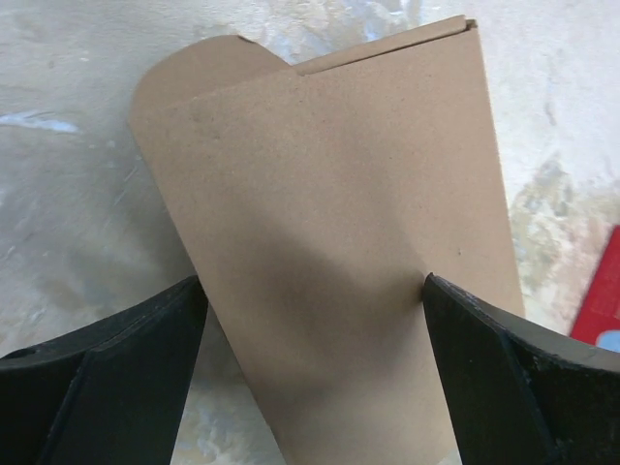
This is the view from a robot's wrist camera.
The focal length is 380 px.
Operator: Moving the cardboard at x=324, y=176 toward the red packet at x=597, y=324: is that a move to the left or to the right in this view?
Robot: Right.
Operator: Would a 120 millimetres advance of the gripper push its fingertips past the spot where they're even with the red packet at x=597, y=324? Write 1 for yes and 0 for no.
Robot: 1
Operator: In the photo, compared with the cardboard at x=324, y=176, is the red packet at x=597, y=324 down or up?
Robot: Down.
